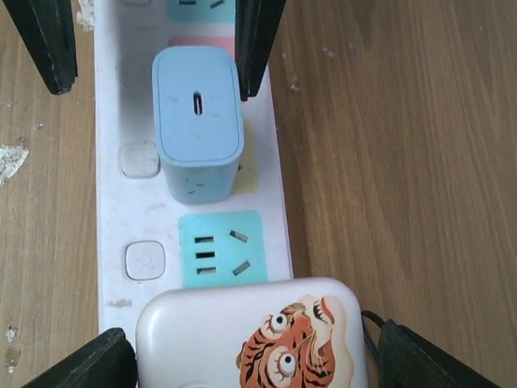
What distance lies between the tiger sticker located at [254, 361] and the tips of the gripper in centimetres?
1.0 cm
